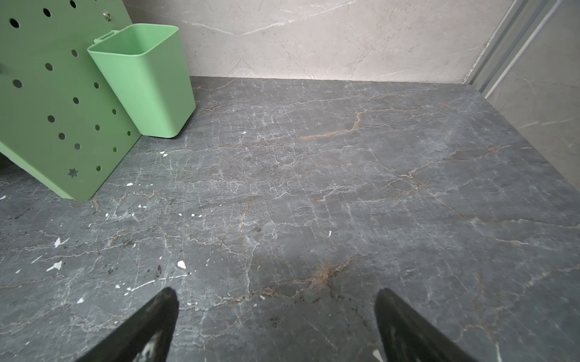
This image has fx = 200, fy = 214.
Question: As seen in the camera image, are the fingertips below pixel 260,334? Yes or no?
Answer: no

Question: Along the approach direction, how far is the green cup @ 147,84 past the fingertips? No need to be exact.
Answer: 17 centimetres

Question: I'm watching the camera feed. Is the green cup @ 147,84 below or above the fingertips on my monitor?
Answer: above

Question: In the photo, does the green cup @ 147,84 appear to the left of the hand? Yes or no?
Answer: yes

